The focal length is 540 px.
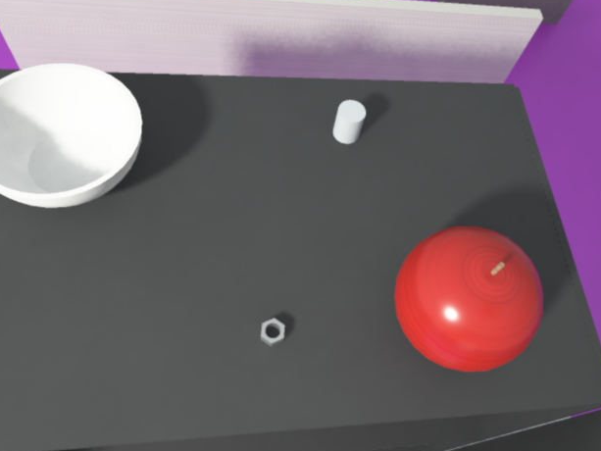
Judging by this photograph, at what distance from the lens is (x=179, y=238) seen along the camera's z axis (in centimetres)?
34.0

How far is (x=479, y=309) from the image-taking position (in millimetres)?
261

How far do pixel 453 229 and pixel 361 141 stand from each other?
0.395 ft

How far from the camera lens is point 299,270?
1.107 feet

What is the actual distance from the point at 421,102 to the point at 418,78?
54.9 centimetres

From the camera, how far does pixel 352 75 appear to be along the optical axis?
90.9cm

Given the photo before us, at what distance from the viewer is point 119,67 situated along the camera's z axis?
876 millimetres

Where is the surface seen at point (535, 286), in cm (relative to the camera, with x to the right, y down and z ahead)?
(12.1, 3.1, 27.3)

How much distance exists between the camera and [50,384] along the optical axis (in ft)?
0.968

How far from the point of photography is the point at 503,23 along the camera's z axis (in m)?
0.817

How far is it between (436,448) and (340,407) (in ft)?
1.202

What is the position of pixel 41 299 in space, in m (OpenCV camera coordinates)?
(-0.145, 0.041, 0.315)

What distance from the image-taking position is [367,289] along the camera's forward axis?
1.101ft

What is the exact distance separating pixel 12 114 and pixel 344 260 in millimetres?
223
